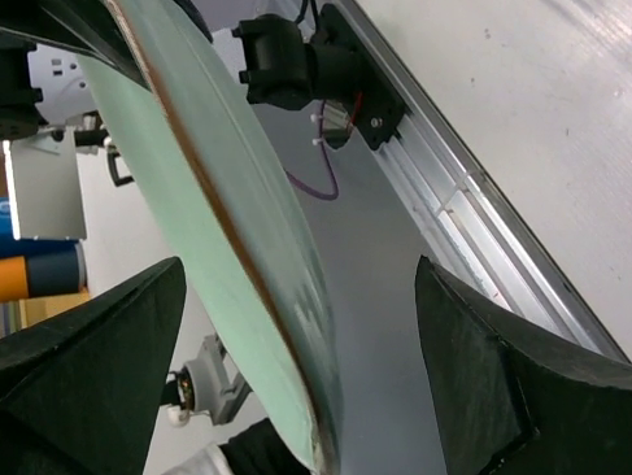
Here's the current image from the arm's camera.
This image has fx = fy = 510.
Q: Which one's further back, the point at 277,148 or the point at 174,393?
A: The point at 174,393.
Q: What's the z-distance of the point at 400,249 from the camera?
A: About 56.5 cm.
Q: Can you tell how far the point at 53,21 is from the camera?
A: About 17.0 cm.
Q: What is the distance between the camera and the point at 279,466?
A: About 107.1 cm.
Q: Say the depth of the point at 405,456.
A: About 60.8 cm.
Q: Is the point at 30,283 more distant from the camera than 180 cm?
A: Yes.
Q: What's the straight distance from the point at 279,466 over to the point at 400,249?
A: About 70.1 cm.
